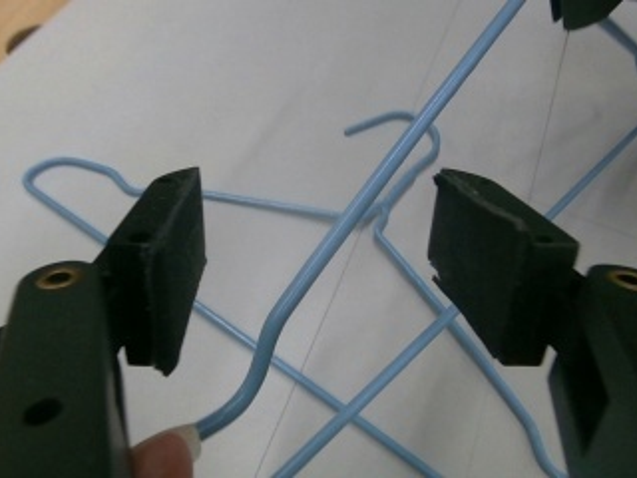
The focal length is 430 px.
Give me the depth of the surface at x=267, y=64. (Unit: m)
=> 0.329
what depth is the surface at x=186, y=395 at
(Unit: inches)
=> 8.4
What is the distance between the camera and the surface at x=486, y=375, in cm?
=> 23.3
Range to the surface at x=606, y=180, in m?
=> 0.300
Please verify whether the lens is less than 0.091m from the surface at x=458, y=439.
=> Nope
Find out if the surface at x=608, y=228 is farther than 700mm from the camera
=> Nope
